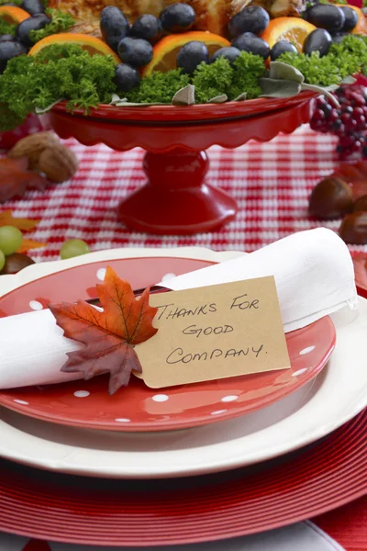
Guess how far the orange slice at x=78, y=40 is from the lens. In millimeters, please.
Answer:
approximately 1024mm
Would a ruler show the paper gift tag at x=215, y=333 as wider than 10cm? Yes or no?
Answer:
no
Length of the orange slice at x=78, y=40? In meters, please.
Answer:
approximately 0.073m
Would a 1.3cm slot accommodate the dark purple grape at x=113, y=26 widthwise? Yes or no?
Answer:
no
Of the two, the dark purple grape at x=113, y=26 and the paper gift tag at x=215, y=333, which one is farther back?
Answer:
the dark purple grape
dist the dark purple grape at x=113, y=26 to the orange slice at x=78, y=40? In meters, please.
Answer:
approximately 0.034m
